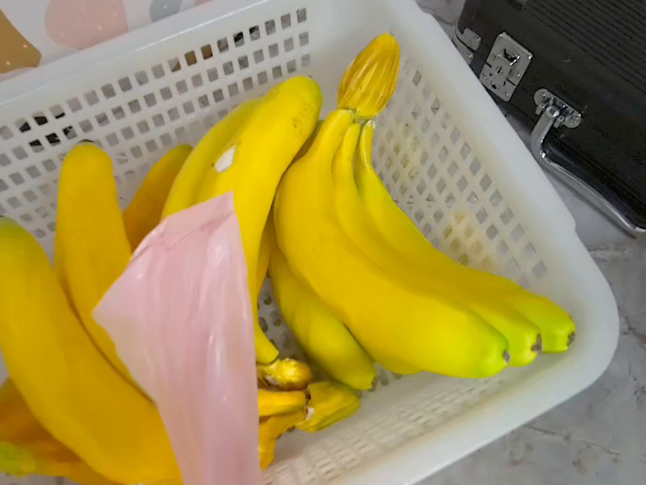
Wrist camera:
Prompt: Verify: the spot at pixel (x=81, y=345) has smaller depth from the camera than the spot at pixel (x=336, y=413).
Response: yes

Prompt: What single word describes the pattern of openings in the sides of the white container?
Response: Grid

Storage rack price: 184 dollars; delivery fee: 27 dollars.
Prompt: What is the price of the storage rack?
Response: The storage rack costs 184 dollars.

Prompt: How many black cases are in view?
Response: One

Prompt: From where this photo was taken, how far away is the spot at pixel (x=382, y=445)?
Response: 213 millimeters

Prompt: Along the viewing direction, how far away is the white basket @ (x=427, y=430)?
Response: 208 millimeters

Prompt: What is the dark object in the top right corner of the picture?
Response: A black case

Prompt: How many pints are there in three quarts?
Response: There are six pints in three quarts.

